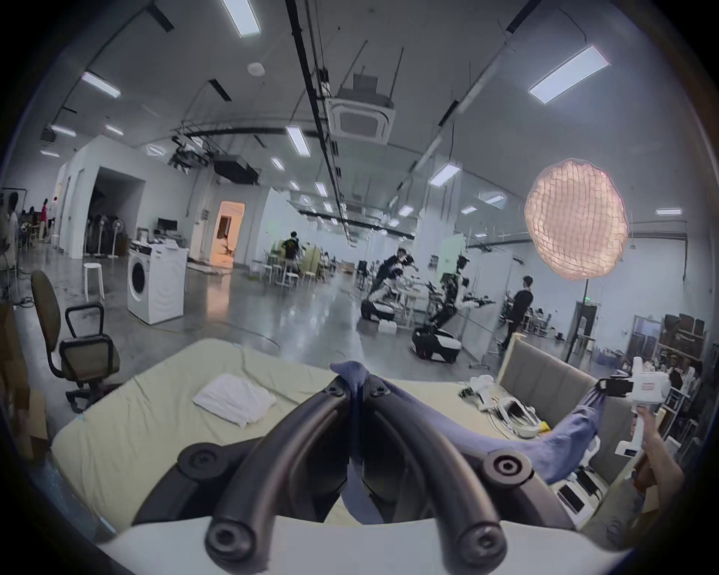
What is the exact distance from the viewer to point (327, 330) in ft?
10.500

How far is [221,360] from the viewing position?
89.7cm

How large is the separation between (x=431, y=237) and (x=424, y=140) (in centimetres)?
301.4

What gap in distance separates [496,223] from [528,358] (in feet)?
29.379

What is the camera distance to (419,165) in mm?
5201

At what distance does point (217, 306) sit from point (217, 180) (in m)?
5.880

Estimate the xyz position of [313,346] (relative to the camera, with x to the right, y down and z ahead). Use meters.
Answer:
(-0.574, 0.715, 2.510)

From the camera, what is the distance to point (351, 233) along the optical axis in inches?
305.56

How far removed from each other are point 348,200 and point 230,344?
7850 mm

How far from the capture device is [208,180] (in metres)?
5.461

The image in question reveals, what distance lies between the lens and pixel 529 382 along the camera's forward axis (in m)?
0.942

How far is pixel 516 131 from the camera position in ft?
10.527

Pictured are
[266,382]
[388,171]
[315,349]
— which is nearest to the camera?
[266,382]

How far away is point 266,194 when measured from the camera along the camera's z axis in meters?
6.452

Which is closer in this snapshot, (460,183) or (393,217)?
(460,183)

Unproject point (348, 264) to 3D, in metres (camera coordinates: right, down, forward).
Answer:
(-0.435, -0.897, 7.772)

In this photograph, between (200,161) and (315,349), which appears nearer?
(315,349)

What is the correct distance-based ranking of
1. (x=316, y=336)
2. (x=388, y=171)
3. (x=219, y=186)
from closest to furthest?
(x=316, y=336)
(x=219, y=186)
(x=388, y=171)

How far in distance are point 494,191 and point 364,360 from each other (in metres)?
7.769

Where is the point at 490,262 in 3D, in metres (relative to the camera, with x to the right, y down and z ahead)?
(2.199, -0.441, 3.122)

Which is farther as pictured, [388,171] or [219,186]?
[388,171]

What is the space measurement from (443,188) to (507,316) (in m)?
4.500

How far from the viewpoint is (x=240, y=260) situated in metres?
6.510
